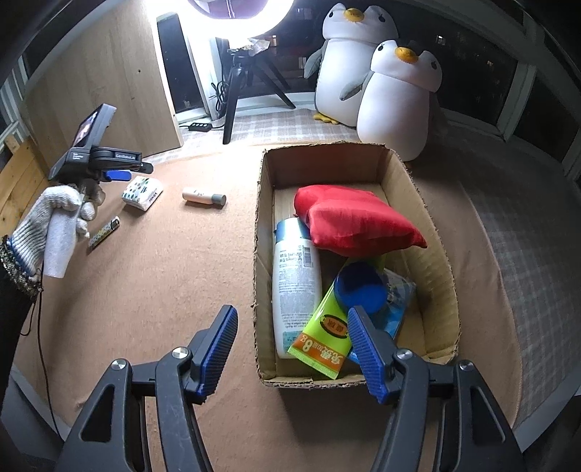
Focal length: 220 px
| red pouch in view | 1 |
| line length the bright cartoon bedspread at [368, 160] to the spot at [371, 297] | bright cartoon bedspread not visible |
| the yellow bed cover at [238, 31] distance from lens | not visible |
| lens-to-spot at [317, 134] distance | 38.5 centimeters |
